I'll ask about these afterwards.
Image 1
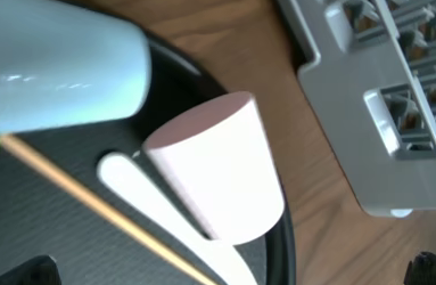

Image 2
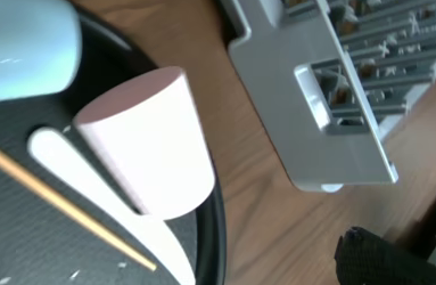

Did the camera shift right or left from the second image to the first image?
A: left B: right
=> A
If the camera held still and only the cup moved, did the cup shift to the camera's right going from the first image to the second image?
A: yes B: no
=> B
